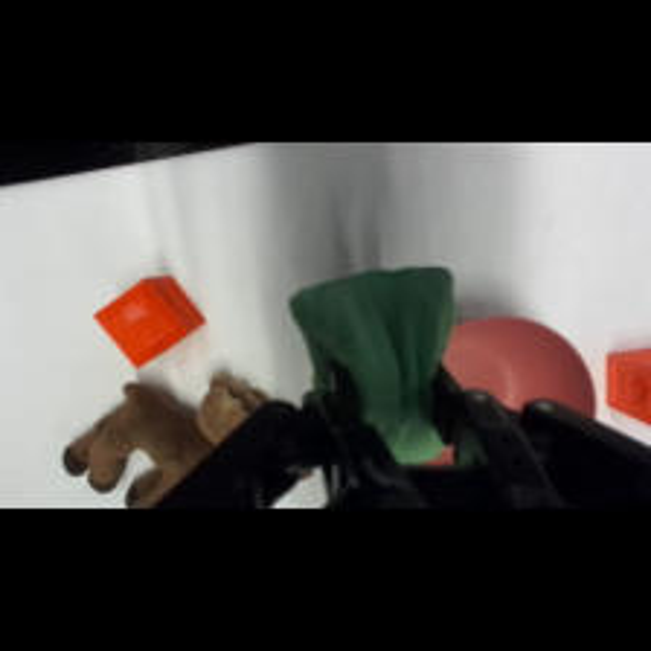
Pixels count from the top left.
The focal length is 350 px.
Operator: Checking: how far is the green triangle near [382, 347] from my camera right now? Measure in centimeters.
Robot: 14.1cm
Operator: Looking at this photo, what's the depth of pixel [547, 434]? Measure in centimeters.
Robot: 11.0cm
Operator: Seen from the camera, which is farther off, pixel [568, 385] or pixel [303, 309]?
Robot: pixel [568, 385]
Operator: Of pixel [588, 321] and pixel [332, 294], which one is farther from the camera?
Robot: pixel [588, 321]
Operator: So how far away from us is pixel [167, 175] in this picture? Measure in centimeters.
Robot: 31.4cm
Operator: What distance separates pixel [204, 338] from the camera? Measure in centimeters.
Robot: 34.2cm
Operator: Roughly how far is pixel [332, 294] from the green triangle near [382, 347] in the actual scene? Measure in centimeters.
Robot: 3.2cm
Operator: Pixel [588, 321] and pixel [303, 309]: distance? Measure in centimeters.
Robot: 32.9cm
